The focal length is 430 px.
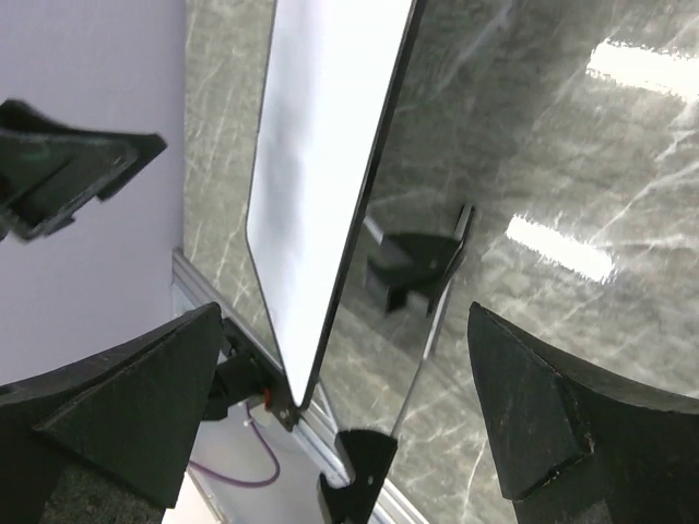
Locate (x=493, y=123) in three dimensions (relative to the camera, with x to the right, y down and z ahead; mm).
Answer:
(95, -96, 301)

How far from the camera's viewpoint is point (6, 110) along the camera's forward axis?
32.9 cm

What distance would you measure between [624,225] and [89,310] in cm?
78.1

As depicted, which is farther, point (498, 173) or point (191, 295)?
point (191, 295)

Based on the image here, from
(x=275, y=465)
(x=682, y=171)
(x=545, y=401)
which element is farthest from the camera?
(x=275, y=465)

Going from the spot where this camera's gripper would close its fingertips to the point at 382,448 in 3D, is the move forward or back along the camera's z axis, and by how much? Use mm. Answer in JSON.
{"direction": "forward", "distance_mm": 130}

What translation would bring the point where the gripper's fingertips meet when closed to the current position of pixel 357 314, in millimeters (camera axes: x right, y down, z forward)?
(5, 39, 301)

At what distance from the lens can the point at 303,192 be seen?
0.343 metres

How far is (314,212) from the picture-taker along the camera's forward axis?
319 millimetres

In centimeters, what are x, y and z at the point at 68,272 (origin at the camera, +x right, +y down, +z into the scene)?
(-45.6, 2.0, 66.7)

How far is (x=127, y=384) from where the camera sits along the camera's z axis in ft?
0.293

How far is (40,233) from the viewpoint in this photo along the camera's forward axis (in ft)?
0.880

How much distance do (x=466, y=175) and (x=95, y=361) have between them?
0.932ft

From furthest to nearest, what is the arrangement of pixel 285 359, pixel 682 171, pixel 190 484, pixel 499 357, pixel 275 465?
pixel 190 484 → pixel 275 465 → pixel 285 359 → pixel 682 171 → pixel 499 357

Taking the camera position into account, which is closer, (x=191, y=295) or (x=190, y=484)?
(x=191, y=295)

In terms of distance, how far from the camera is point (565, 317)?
0.961ft

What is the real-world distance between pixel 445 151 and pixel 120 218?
565mm

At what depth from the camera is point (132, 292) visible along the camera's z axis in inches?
29.95

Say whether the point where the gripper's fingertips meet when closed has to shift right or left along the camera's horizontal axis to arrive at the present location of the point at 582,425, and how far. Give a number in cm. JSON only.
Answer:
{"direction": "right", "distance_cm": 4.3}

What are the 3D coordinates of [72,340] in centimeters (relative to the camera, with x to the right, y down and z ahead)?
(-49.0, 13.8, 72.8)

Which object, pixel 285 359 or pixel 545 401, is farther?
pixel 285 359

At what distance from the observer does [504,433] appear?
110 millimetres

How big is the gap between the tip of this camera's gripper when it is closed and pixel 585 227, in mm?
198

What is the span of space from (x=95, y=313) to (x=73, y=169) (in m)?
0.556

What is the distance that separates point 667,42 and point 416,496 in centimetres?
43.6

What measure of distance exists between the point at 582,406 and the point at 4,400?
93mm

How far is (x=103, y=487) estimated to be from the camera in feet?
0.268
